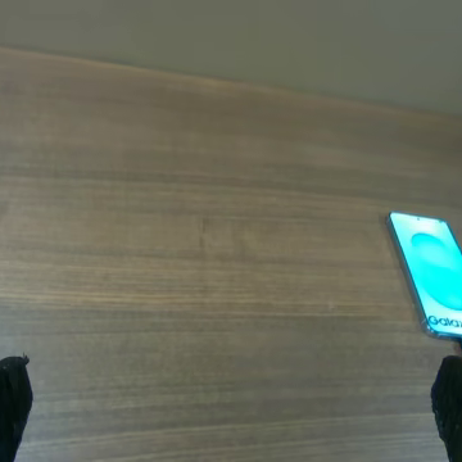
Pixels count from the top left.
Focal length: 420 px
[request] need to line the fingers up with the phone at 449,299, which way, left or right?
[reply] Right.
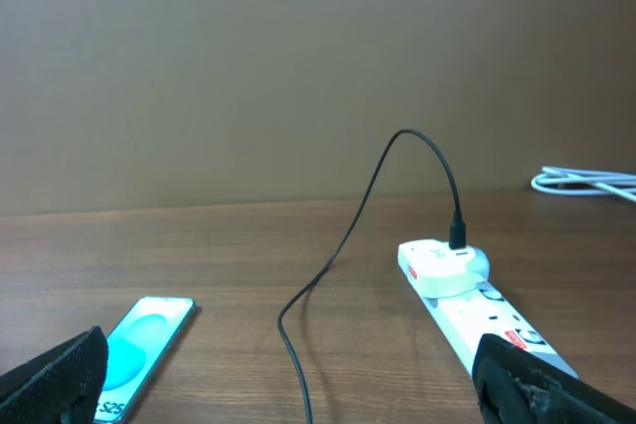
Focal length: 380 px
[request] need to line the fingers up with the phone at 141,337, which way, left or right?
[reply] Left.
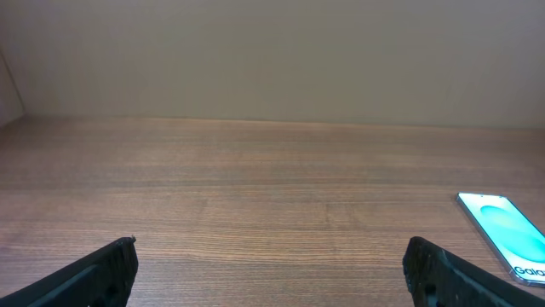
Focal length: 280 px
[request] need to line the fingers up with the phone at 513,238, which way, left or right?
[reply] Right.
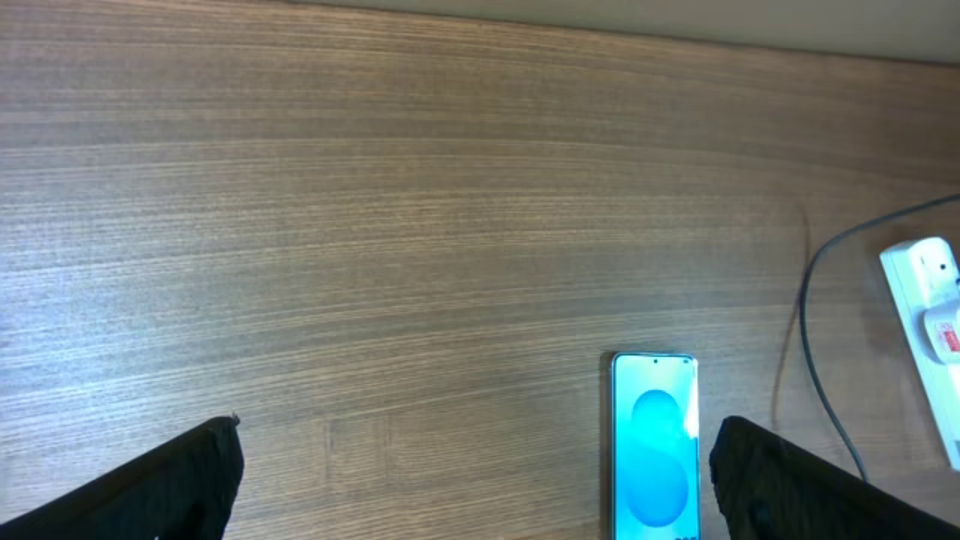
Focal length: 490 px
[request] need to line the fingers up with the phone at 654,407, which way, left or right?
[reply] Right.
